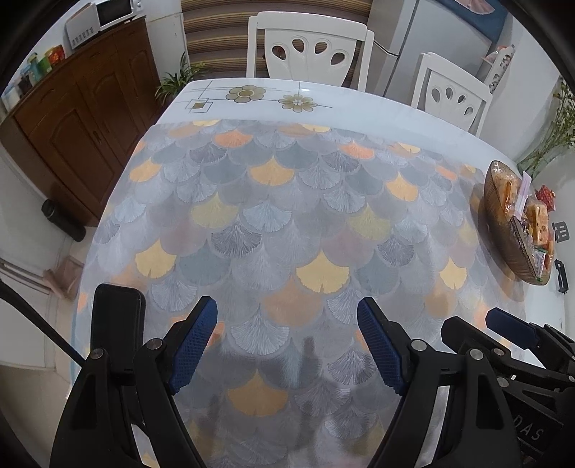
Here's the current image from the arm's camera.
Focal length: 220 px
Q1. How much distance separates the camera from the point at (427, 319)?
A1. About 8.3 in.

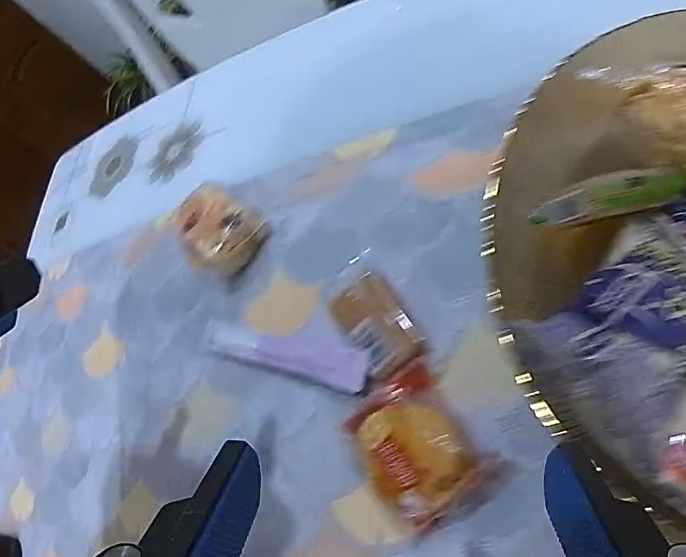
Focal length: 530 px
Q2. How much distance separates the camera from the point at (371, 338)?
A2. About 11.5 in.

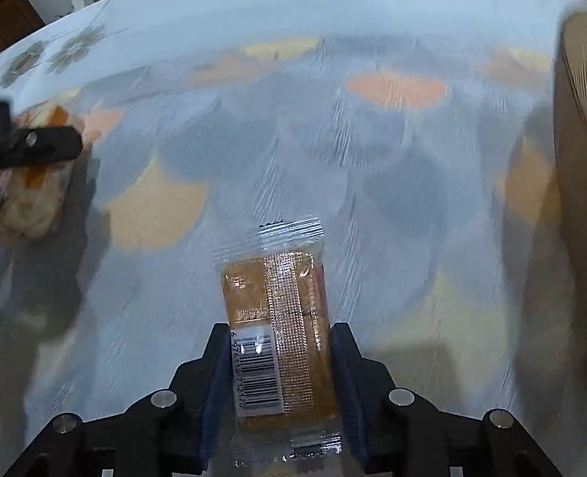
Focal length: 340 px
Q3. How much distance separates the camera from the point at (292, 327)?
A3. About 4.0 in.

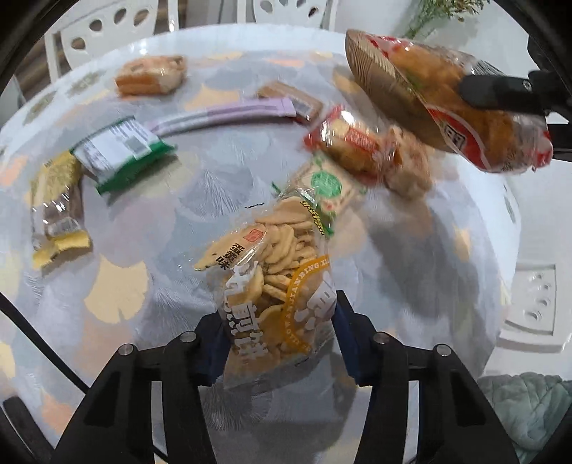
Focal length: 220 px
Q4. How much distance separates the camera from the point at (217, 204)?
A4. About 5.6 in.

